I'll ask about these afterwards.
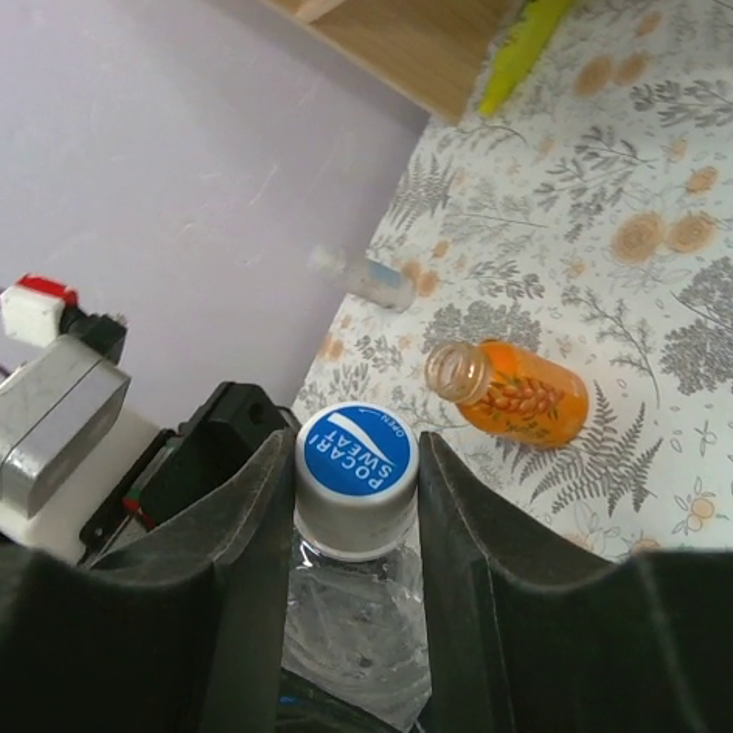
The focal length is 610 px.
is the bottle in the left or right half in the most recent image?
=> right
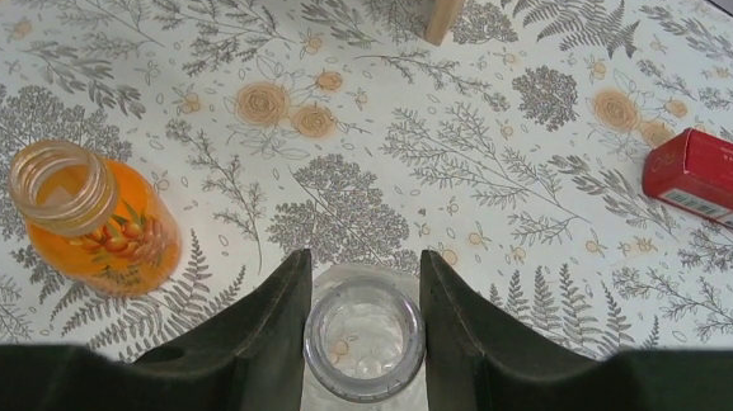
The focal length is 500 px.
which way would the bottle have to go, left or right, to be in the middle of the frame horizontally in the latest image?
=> right
